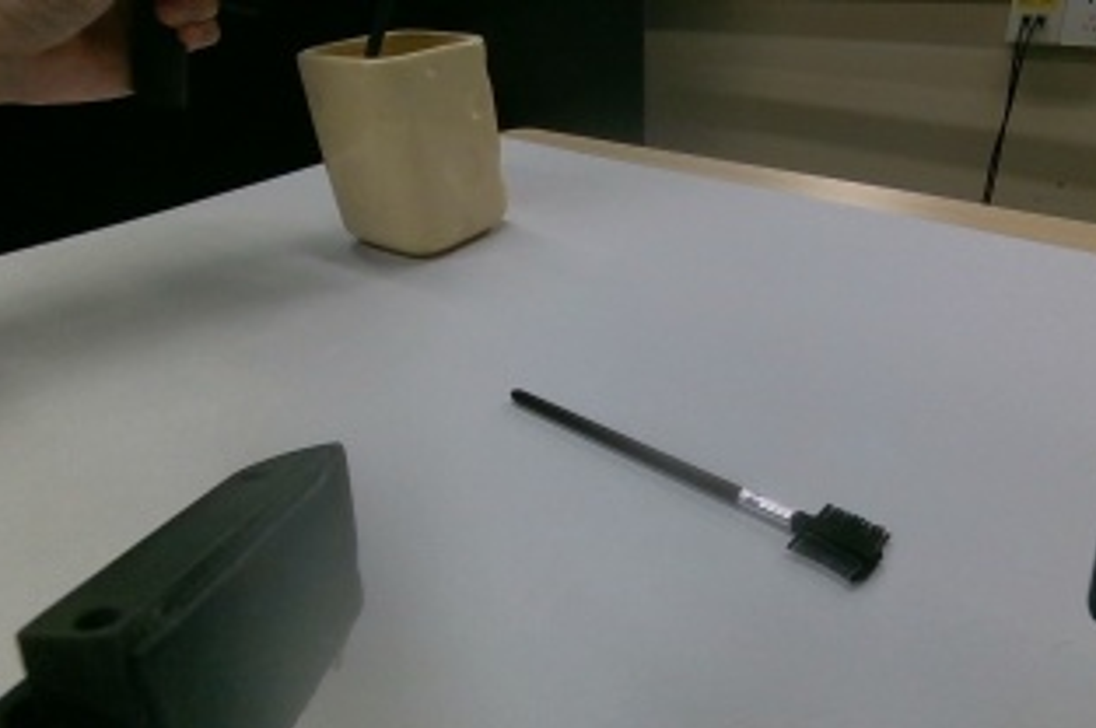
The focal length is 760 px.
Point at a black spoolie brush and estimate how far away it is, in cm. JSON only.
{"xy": [838, 537], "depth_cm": 23.4}
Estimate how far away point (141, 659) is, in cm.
5.5
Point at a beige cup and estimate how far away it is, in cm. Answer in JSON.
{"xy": [400, 103], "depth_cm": 39.5}
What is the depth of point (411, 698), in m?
0.200
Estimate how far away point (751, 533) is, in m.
0.243
